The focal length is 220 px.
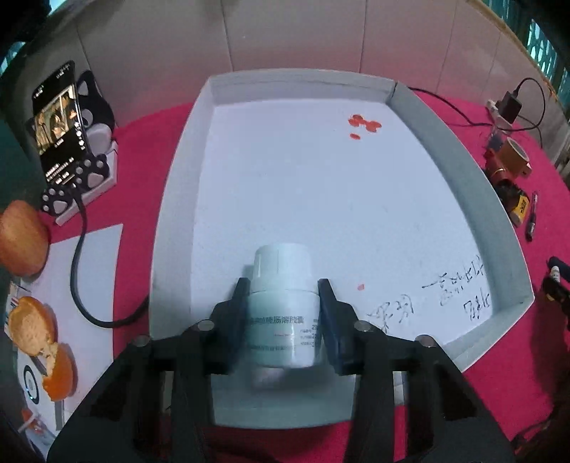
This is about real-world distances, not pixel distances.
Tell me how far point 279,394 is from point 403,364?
70 mm

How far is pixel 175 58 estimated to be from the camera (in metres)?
0.19

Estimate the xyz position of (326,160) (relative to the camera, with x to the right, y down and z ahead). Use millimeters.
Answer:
(39, -64, 181)

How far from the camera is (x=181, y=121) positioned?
0.23m

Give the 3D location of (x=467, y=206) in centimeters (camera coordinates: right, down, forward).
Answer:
(17.7, -2.5, 15.3)

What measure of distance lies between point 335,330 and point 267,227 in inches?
3.47

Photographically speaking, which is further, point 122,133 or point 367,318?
point 122,133

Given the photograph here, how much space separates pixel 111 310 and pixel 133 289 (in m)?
0.03

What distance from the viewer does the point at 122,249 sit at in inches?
5.75

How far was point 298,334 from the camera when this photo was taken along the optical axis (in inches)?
3.37

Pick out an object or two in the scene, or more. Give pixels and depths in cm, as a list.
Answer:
- white pill bottle [285,306]: 9.0 cm

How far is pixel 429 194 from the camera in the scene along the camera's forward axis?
163 mm

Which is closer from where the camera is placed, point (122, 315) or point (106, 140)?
point (122, 315)

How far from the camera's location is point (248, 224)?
0.493ft

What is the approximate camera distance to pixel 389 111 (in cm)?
23.5

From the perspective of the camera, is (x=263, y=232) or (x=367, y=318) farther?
(x=263, y=232)

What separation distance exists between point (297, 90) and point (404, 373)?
0.29 m

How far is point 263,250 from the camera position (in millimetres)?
107
